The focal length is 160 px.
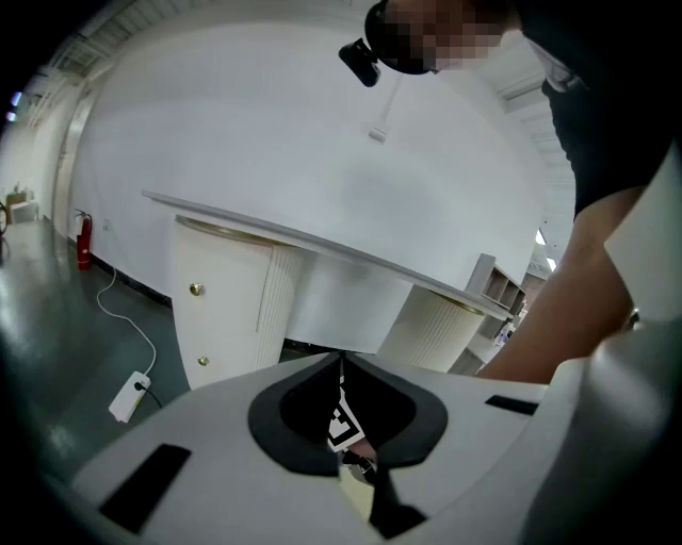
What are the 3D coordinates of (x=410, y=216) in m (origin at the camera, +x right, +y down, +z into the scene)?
(0.385, -0.313, 0.809)

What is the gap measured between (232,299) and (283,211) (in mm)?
548

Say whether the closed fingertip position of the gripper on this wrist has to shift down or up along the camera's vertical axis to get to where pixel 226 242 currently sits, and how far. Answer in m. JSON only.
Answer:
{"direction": "up", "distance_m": 0.113}

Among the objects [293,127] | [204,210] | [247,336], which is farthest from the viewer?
[293,127]

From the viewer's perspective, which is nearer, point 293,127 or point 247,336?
point 247,336

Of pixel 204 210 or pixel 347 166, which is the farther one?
pixel 347 166

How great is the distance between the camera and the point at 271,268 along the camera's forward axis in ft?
1.096

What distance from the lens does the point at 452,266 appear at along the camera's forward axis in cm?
94.4

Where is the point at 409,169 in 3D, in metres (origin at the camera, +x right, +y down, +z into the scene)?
(0.372, -0.558, 0.734)

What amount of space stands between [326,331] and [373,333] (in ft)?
1.014

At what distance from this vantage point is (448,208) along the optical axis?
822mm

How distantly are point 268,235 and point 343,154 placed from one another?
27.36 inches

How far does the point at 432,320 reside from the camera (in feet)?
1.503

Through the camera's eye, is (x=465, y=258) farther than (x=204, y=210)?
Yes

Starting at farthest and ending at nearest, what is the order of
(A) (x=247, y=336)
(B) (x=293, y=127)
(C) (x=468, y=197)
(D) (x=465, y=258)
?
1. (D) (x=465, y=258)
2. (C) (x=468, y=197)
3. (B) (x=293, y=127)
4. (A) (x=247, y=336)

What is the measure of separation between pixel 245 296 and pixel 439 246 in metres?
1.015

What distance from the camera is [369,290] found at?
90.5 cm

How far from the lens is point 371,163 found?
27.76 inches

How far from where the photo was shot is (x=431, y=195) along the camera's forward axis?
2.583 ft

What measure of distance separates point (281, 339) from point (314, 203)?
1.995 feet

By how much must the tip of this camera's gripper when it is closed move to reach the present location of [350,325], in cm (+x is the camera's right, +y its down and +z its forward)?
(5.4, 26.1, 84.9)

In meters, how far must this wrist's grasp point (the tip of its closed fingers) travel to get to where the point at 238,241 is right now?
0.280

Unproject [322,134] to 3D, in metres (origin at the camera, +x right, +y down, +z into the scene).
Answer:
(-0.085, -0.676, 0.634)

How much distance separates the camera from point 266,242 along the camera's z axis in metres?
0.303

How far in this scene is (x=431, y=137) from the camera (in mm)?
685

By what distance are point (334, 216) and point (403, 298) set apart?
63.7cm

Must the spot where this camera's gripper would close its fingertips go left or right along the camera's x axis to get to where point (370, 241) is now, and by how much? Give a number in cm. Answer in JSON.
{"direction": "right", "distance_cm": 15.0}
